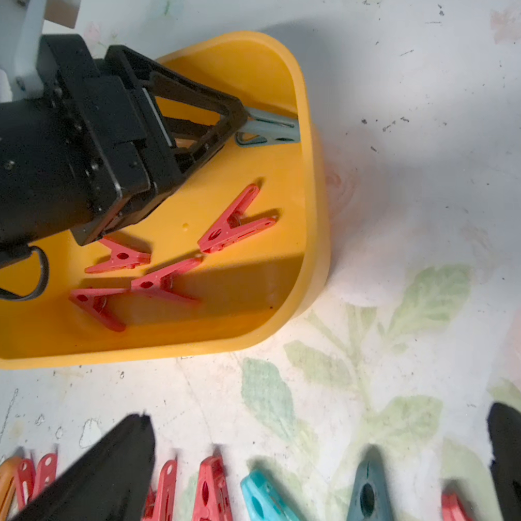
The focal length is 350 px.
Operator: To fix the centring error on the red peg seen at 125,258, should the camera be rotated right or left?
(a) left (b) right
Robot: a
Operator: Which edge of the image, left or right, should be trimmed inward to remove the clothespin seen at 228,230 while keeping the red peg seen at 125,258?
(a) right (b) left
Robot: a
Operator: On a round trip from its current spot to the clothespin seen at 228,230 and back, does the gripper's outbound leg head left in the camera view?
(a) no (b) yes
Robot: b
